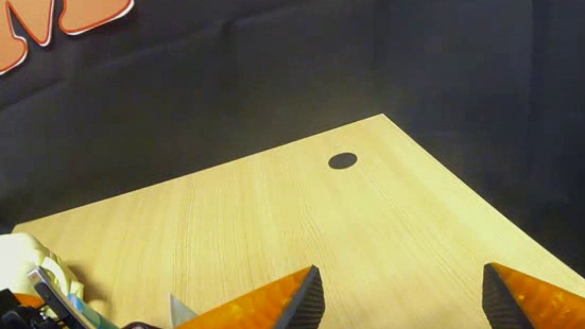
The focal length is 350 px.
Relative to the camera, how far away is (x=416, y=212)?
16.99 inches

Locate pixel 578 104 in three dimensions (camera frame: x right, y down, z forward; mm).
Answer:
(472, -104, 417)

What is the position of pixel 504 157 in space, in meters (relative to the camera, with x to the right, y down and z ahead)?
(0.450, -0.007, 0.631)

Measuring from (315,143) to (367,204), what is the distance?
0.23 meters

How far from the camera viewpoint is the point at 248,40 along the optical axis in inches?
21.99

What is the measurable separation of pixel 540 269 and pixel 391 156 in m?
0.33

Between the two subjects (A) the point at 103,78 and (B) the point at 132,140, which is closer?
(A) the point at 103,78

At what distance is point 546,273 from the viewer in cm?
27.6

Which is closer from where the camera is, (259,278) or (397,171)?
(259,278)

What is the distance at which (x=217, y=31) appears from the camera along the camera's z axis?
53.6 cm

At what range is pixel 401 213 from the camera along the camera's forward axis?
44.1cm

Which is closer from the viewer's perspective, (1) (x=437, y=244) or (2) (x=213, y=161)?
(1) (x=437, y=244)

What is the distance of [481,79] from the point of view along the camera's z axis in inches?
22.16

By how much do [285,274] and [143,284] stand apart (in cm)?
23.4

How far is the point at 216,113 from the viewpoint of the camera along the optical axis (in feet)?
2.08

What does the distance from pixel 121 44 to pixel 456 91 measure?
65.3 cm

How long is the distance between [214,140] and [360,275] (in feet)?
1.38

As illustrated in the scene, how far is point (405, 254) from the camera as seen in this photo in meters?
0.38

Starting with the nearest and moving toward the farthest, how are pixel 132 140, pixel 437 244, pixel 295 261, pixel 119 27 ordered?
pixel 437 244
pixel 295 261
pixel 119 27
pixel 132 140

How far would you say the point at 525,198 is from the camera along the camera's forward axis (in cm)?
61.4

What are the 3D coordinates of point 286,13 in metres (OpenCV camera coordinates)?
(-0.024, -0.291, 0.539)

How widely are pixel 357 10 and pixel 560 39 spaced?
371mm

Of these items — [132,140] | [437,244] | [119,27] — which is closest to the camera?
[437,244]
